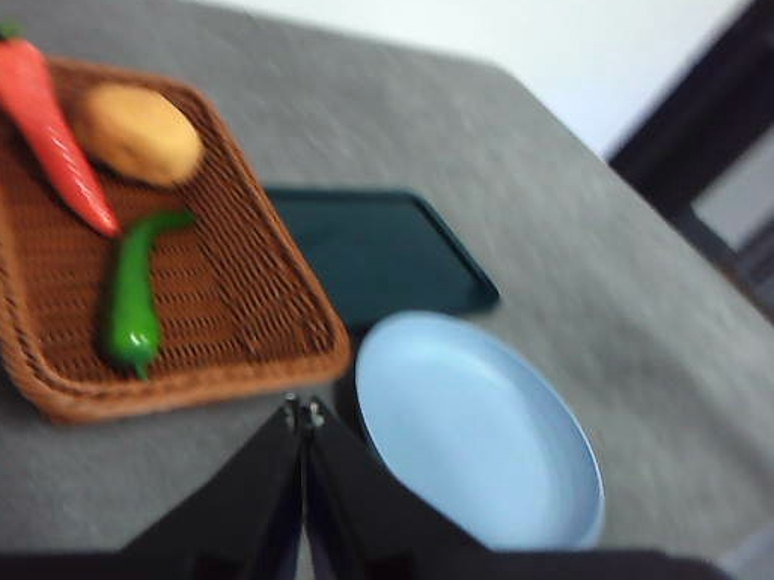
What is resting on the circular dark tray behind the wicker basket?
The tray is rectangular, not circular.
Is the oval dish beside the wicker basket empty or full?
The oval dish is empty.
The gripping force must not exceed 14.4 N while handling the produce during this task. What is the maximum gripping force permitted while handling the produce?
The maximum permitted gripping force is 14.4 N.
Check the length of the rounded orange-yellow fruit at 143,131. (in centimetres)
9.5 centimeters
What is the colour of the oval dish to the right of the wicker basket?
The oval dish is light blue.
